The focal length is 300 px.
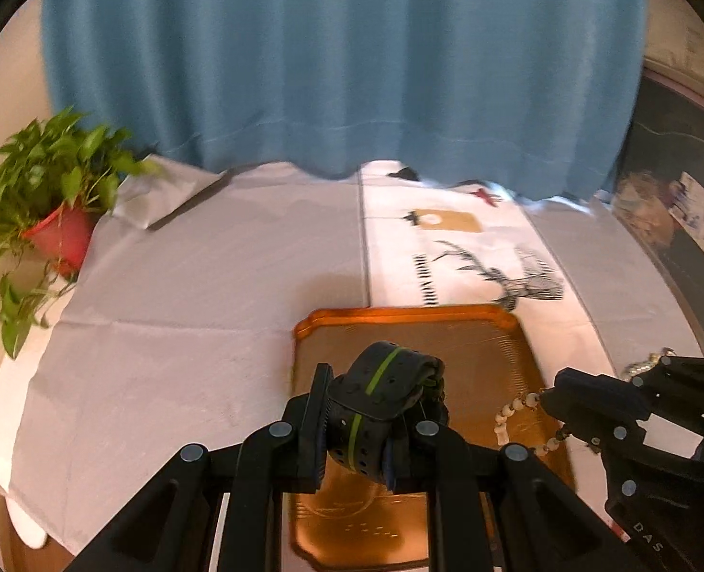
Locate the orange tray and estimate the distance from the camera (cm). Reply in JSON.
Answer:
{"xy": [495, 349], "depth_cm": 29.6}

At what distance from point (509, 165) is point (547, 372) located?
1.319 feet

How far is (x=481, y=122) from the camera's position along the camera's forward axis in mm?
430

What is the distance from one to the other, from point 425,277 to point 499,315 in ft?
0.353

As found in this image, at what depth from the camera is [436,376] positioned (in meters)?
0.095

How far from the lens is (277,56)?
394 mm

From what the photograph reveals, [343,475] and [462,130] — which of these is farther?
[462,130]

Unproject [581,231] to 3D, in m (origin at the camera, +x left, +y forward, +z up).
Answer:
(-0.483, 0.477, 0.119)

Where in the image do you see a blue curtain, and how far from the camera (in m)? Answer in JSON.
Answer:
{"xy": [347, 67], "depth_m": 0.383}

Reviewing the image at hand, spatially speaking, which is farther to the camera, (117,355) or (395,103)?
(395,103)

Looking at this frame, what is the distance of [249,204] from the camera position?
49.2cm

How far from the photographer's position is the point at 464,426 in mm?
237

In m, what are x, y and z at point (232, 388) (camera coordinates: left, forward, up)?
(0.118, 0.262, -0.100)

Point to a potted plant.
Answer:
(55, 210)

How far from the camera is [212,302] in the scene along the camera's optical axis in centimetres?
33.8

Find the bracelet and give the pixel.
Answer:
(519, 416)

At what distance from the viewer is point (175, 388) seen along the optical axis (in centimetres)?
25.6

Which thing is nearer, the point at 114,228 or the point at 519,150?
the point at 114,228

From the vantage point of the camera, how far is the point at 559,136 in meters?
0.394

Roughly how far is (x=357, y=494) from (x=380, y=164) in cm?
56.4

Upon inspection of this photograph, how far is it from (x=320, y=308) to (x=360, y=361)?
245 mm
